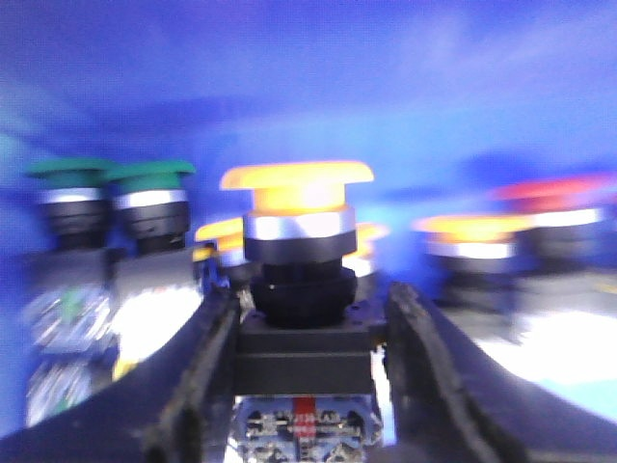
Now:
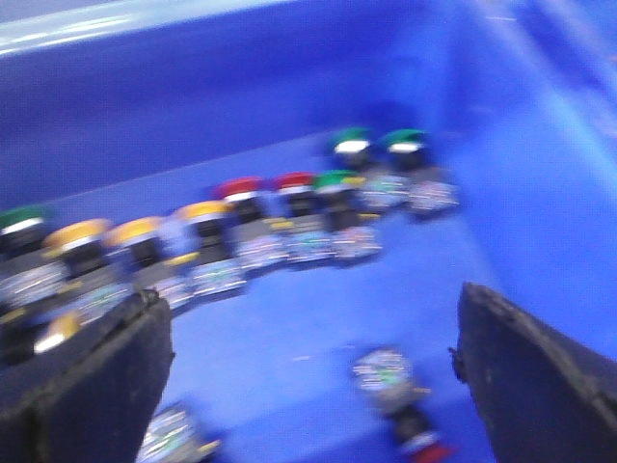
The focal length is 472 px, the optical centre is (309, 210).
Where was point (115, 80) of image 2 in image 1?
out of view
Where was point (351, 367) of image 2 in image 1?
out of view
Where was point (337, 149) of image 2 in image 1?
out of view
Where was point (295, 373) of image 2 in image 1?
out of view
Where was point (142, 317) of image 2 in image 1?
on the gripper
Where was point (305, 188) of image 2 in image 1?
out of view
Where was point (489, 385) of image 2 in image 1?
on the gripper
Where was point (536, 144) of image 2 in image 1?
out of view
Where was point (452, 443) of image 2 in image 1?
out of view
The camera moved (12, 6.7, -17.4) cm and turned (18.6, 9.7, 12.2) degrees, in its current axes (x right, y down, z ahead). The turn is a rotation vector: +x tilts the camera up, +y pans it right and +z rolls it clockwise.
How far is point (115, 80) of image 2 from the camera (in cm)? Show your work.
Match in image 1: out of view, so can't triangulate
Estimated depth ≈ 30.9 cm
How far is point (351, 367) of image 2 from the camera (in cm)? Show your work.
Match in image 1: out of view, so can't triangulate
Estimated depth ≈ 35.8 cm
